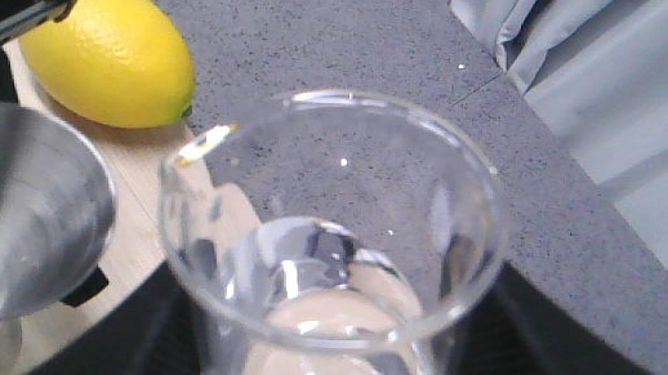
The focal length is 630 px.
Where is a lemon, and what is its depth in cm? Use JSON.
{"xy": [114, 62], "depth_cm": 28.0}
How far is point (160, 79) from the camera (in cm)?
28.8
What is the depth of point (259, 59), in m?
0.431
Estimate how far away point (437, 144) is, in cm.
10.6
